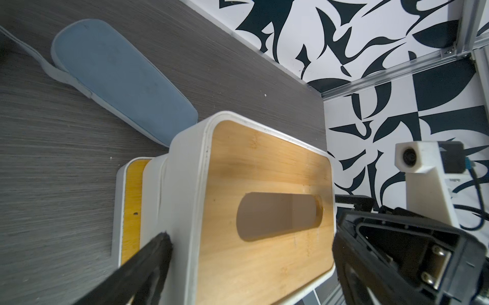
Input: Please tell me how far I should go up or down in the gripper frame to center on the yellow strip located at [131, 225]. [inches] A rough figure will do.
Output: down 2
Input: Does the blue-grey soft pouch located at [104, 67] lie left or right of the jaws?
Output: left
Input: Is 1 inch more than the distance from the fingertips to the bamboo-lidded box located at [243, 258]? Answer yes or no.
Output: yes
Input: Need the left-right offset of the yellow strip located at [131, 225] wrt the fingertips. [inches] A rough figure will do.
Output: left 4
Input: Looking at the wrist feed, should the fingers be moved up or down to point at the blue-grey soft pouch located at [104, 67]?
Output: up
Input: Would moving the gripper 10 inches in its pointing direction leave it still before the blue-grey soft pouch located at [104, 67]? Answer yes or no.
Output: no
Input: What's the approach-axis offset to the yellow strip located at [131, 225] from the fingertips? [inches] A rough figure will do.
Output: 2
